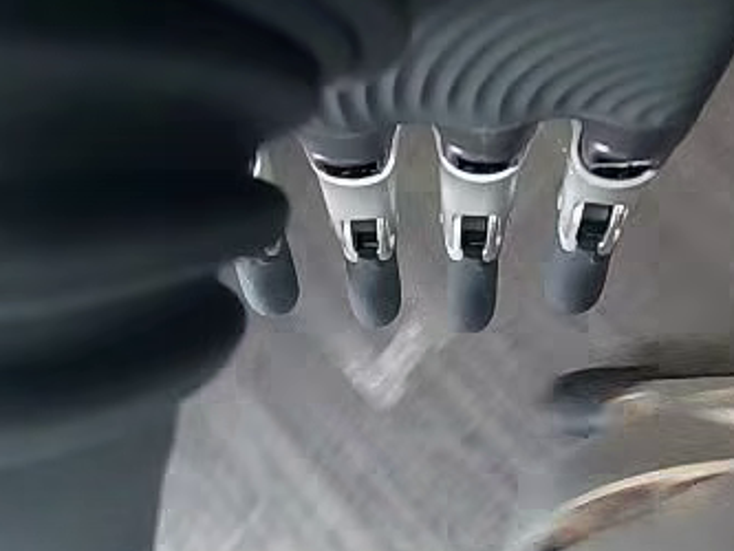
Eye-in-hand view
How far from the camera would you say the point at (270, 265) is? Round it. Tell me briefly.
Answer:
In this image, the depth of the point at (270, 265) is roughly 19 cm.
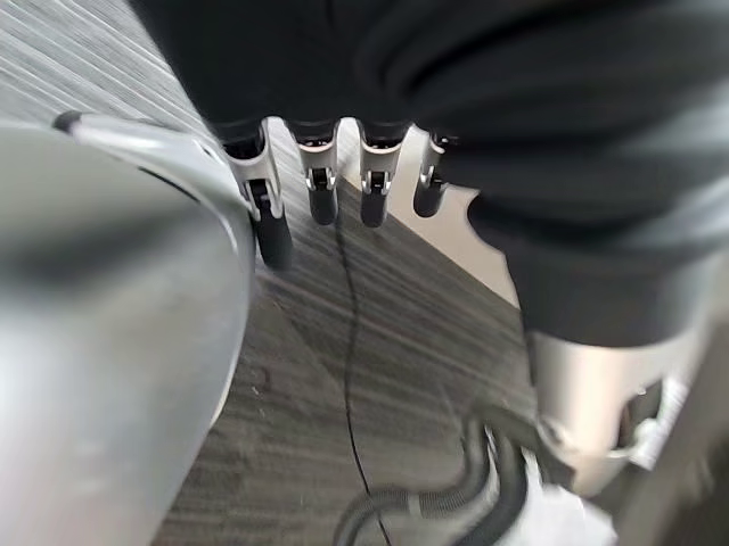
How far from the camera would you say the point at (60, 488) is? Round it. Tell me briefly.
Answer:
In this image, the depth of the point at (60, 488) is roughly 11 cm.
